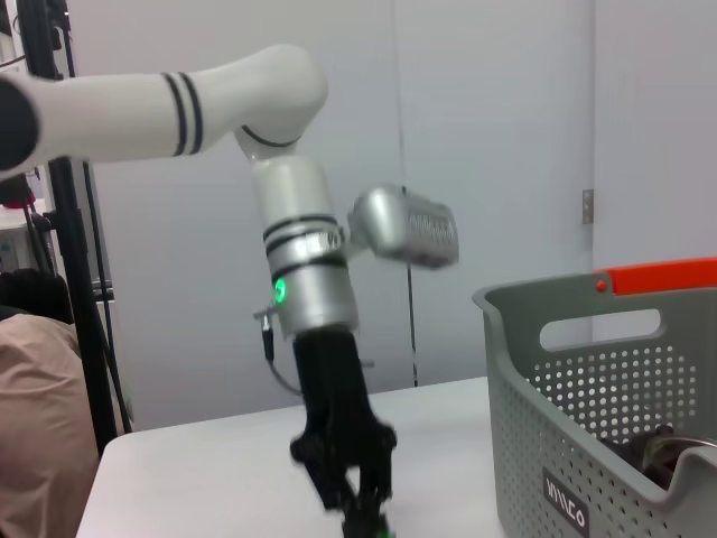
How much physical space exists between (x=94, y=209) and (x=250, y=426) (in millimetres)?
540

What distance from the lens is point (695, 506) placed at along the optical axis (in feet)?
0.96

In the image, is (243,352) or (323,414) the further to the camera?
(243,352)

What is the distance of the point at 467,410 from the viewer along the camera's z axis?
2.566 ft

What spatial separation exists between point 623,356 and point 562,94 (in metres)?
0.39

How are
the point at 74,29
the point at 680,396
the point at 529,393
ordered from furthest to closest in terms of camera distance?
1. the point at 74,29
2. the point at 680,396
3. the point at 529,393

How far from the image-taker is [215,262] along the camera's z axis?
0.88 meters

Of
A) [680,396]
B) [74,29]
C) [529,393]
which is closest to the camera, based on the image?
[529,393]

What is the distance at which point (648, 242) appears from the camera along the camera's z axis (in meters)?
0.78

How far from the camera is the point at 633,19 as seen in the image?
2.462 ft

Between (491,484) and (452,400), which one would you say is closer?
(491,484)

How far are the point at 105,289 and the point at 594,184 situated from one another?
797 millimetres

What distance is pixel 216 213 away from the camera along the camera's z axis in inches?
34.14

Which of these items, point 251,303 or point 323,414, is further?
point 251,303

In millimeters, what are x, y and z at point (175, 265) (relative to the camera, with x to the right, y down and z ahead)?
(-245, -9, 877)

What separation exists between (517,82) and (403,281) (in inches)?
11.57

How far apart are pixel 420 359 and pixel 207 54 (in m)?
0.49

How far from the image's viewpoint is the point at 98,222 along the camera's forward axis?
1113mm

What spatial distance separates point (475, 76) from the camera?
0.85 metres

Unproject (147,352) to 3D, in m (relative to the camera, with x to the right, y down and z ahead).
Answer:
(-0.287, 0.106, 0.899)

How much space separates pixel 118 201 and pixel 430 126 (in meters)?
0.40

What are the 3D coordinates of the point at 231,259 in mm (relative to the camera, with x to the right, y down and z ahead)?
(-174, -16, 883)

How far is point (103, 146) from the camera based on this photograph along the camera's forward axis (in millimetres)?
472
